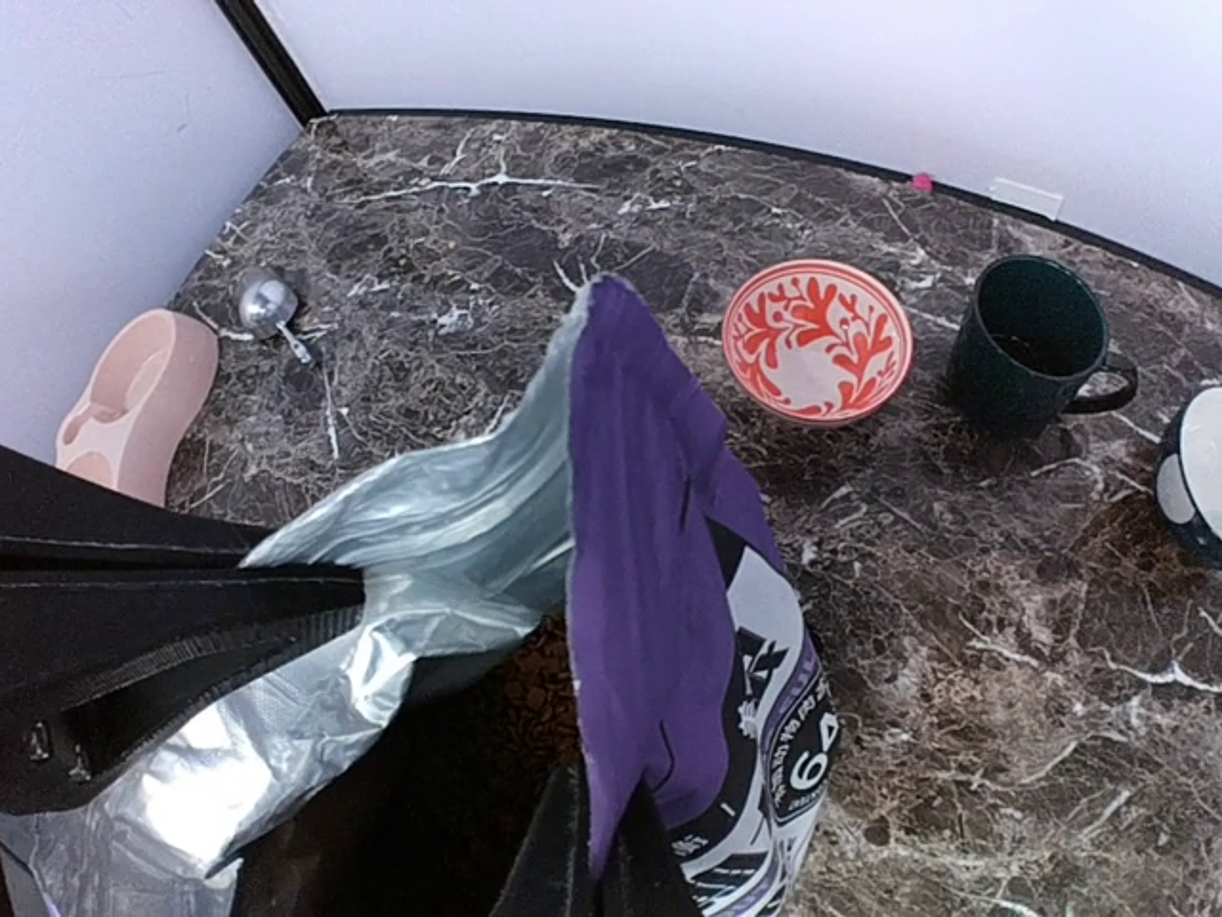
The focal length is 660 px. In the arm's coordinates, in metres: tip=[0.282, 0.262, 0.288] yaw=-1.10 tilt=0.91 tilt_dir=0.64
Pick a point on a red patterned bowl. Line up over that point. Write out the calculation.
Red patterned bowl: at (816, 339)
Going straight down, the gripper lands at: (700, 761)
Offset right in the image ≈ 0.093 m
Offset up in the image ≈ 0.254 m
Image right, in the arm's axes = (cos(yaw), sin(yaw)) = (cos(-1.10), sin(-1.10)) = (0.454, -0.891)
Image up, in the arm's axes = (-sin(yaw), cos(yaw)) = (0.891, 0.454)
Move = offset right × image right + offset up × image up = 0.093 × (0.454, -0.891) + 0.254 × (0.891, 0.454) = (0.269, 0.032) m
Target = tip + move = (0.282, 0.262) + (0.269, 0.032) = (0.551, 0.294) m
Distance to move = √(0.269² + 0.032²) = 0.271 m
Lined up to begin with (within 0.02 m)? 0.271 ≥ 0.02, so no
